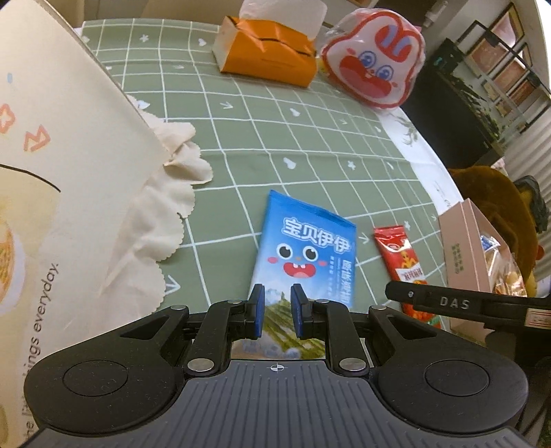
Operator: Where in the image do you see a green checked tablecloth, and how far from the camera (in mm)? Return JSON.
Robot: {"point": [240, 138], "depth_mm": 263}
Operator: At which pixel can you see the orange tissue box, and how far away, in mm? Return JSON.
Robot: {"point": [264, 52], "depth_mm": 301}
Operator: Which is nearer in depth, the point at (371, 279) or the point at (169, 318)? Return JSON.
Robot: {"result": "point at (169, 318)"}
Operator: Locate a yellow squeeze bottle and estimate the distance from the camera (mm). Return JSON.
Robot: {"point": null, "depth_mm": null}
Operator: frilled cloth visible? Return JSON.
Robot: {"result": true}
